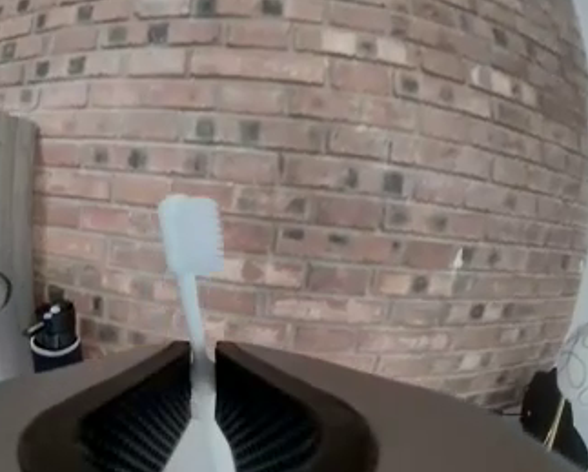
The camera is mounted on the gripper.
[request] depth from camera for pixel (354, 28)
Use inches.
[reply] 17.4 in
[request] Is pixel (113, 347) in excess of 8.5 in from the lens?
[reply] Yep
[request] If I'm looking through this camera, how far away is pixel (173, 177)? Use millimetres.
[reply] 428 mm
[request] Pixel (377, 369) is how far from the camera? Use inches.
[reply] 22.3 in
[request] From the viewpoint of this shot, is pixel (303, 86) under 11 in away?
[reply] Nope
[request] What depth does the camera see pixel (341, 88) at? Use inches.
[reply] 18.0 in
